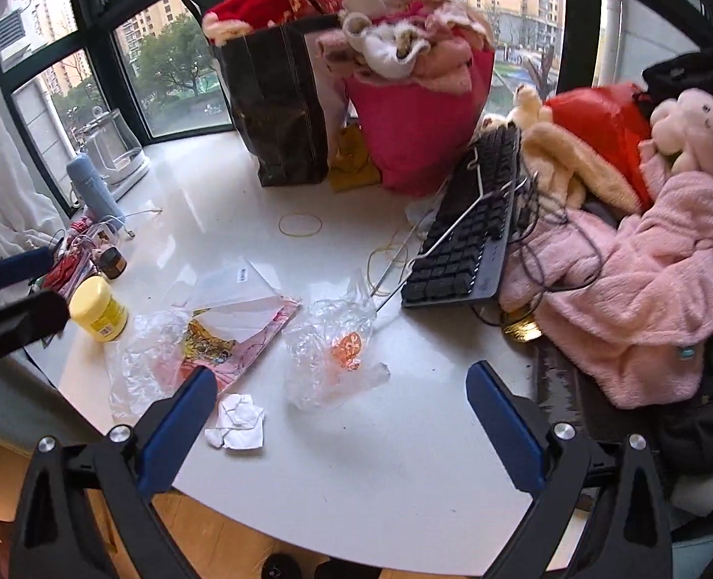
Query: Depth to the black keyboard, please. In meters, please.
Result: 0.319
Query: the depth at the yellow-lidded jar, in meters?
Result: 0.312
